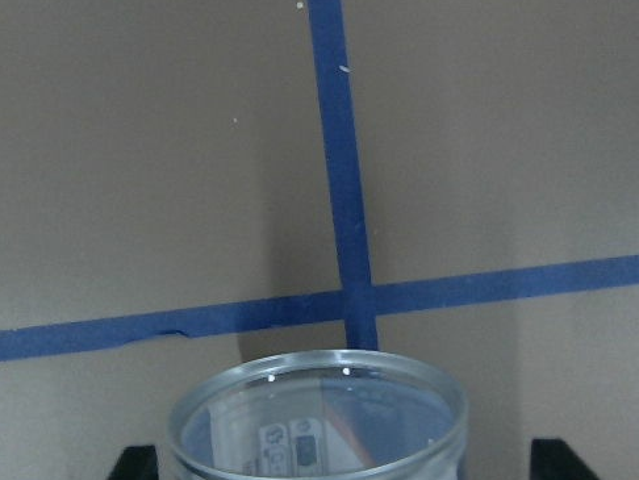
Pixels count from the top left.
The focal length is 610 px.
Input: What's the camera depth reading for pixel (550, 316)? I need it in m. Reply in plain English.
Output: Maybe 0.201 m.
Input: How far off is pixel (193, 63) from whoever took this picture? I need it in m. Reply in plain English.
Output: It's 0.181 m away.
Input: what depth is pixel (112, 322) at
I need it in m. Reply in plain English.
Output: Roughly 0.190 m.
Input: Can you estimate how far pixel (533, 117) is from pixel (443, 147)? I need it in m. Reply in plain English.
Output: Looks like 0.029 m.
Input: Say the depth of pixel (425, 321). I need it in m. Reply in plain English.
Output: About 0.198 m.
Input: Roughly how far is pixel (425, 321) from pixel (193, 63) in the actual scene? I need it in m. Reply in plain English.
Output: My estimate is 0.108 m.
